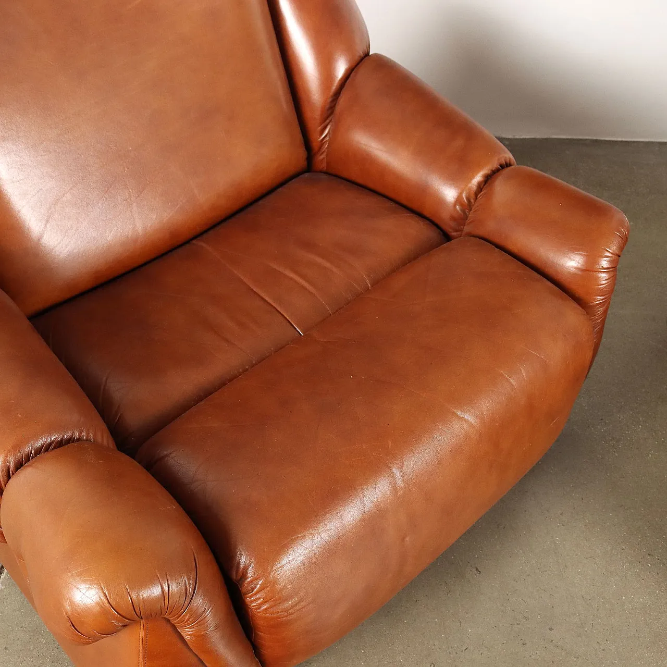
The vector from the armchair seat cushion at [226, 300] to the rolled armrest at [554, 235] has a length of 0.4 m.
The depth at the rolled armrest at [554, 235] is 1.5 m.
